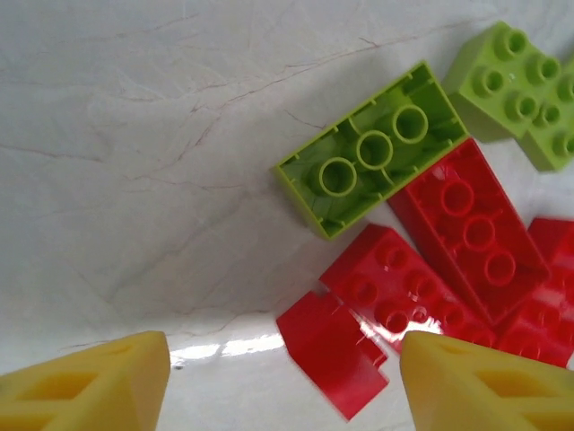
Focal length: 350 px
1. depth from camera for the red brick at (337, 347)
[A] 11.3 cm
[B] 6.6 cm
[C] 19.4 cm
[A] 11.3 cm
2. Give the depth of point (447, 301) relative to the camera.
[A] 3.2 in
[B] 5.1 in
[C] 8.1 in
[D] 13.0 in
[B] 5.1 in
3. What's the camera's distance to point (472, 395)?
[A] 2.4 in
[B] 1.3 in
[A] 2.4 in
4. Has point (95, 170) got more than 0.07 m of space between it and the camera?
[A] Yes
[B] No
[A] Yes
